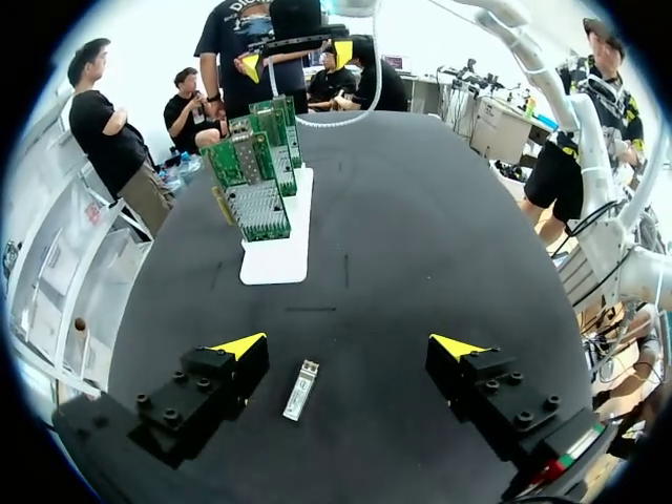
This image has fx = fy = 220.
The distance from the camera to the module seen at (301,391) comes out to sixteen centimetres.
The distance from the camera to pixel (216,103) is seventy-three centimetres.
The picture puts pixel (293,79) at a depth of sixty-six centimetres.
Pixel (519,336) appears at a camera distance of eighteen centimetres.
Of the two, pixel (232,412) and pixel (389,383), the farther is pixel (389,383).
